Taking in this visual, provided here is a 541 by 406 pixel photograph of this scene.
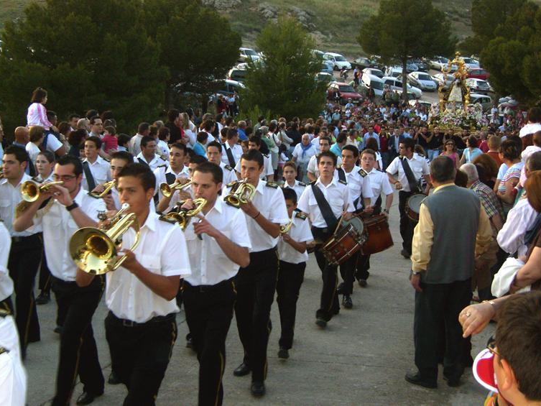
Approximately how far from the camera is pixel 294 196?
7785 mm

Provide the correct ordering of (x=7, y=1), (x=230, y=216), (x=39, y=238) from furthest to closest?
(x=7, y=1) > (x=39, y=238) > (x=230, y=216)

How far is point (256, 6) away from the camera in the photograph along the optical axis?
66.3 metres

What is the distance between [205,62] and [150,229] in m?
30.0

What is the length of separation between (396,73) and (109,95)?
35018 millimetres

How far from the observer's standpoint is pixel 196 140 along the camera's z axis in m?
13.9

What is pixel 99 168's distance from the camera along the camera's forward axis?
9.85 meters

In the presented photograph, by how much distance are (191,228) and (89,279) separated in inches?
39.4

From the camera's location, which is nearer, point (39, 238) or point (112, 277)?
point (112, 277)

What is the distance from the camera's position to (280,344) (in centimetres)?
709

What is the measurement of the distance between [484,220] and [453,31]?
69.1 m

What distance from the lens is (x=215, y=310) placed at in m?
5.36

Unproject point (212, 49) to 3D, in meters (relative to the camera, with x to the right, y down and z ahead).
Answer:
(-2.78, -7.36, 33.88)

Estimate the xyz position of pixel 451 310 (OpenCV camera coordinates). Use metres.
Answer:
(1.63, 0.96, 6.36)

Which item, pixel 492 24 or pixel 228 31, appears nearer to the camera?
pixel 228 31

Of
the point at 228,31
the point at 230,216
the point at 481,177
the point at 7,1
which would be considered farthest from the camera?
the point at 7,1

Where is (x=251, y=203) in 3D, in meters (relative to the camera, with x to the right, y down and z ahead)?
(-0.16, 0.00, 6.21)

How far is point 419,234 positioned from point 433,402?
1.46 metres

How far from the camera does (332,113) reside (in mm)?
31574

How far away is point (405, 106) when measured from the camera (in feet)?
136

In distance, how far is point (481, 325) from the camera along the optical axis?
330 cm

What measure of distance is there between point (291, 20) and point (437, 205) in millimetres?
26971
